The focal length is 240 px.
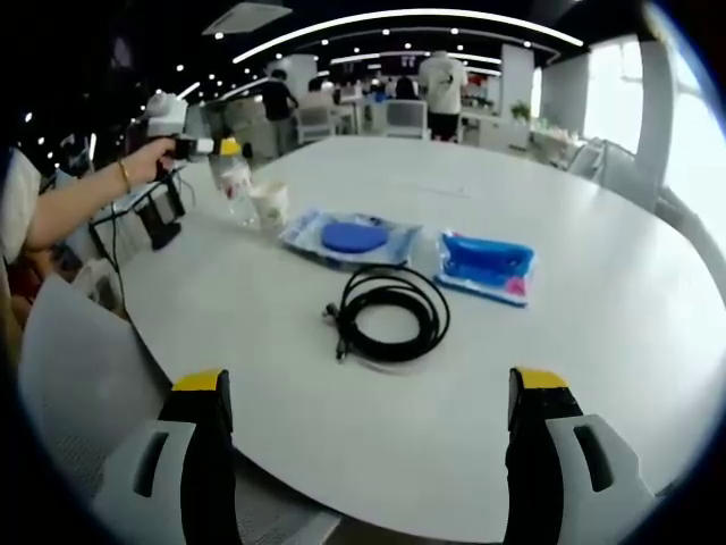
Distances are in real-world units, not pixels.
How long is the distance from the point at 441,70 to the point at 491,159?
203.4cm

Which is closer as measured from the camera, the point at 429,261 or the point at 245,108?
the point at 429,261

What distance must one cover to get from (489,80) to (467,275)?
5887 mm

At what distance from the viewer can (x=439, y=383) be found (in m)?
0.20

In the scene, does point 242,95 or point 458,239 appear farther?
point 242,95

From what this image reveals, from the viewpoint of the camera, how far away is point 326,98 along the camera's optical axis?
7.950ft

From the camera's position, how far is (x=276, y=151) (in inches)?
133.03

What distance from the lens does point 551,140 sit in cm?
219.9

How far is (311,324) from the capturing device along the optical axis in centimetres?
25.9

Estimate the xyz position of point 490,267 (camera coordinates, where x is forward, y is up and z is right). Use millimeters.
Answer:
(288, 1, 162)

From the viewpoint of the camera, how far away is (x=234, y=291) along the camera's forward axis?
11.92 inches

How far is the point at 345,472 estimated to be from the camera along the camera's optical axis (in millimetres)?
139

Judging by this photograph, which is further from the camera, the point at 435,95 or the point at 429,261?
the point at 435,95

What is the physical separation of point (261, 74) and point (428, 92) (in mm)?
3370

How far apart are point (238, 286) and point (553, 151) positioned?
3.77 m

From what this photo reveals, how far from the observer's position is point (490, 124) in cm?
229.7

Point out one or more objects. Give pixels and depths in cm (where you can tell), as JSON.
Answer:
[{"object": "black cable coil", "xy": [391, 312]}, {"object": "paper cup", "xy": [269, 206], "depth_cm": 37.7}, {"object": "blue disc", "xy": [352, 240], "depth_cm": 35.6}, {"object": "blue pouch", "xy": [488, 263], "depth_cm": 28.7}, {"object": "round white table", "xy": [591, 352]}]

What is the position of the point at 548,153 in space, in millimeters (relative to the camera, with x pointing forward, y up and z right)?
(2361, 1592, 2518)
